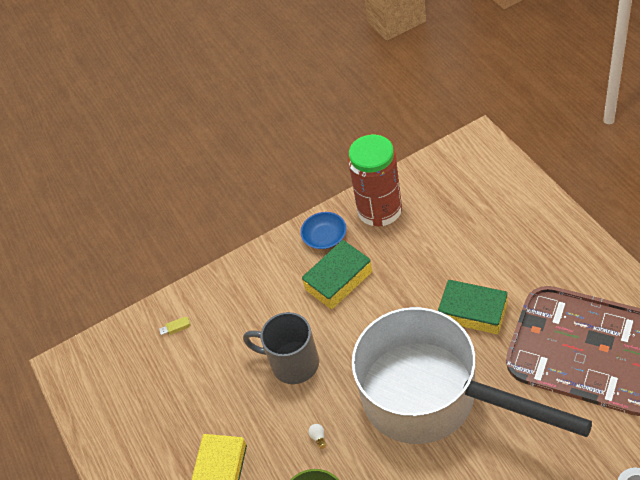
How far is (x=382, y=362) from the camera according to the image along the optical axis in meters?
1.40

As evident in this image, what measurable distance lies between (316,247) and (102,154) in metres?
1.33

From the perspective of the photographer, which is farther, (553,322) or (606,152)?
(606,152)

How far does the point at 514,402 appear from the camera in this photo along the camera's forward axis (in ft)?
4.00

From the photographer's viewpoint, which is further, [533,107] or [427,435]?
[533,107]

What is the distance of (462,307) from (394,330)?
0.370 feet

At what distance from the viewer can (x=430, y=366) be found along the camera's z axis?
1386 mm

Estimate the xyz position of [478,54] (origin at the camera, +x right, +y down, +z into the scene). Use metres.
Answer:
(0.458, -0.537, 2.708)

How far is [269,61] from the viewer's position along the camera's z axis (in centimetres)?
282.1

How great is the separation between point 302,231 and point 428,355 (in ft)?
1.02

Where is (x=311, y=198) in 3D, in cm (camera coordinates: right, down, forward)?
(-2.2, -11.0, 247.2)

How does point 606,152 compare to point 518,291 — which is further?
point 606,152

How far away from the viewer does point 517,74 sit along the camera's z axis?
2.64 meters

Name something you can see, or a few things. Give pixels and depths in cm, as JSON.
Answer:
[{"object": "sponge", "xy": [337, 274], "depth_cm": 147.2}, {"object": "plug", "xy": [175, 326], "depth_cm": 148.8}]

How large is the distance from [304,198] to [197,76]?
616 mm

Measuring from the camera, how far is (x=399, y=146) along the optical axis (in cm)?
253.7

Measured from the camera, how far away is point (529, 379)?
4.403ft

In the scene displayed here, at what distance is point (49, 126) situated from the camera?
278.9 centimetres
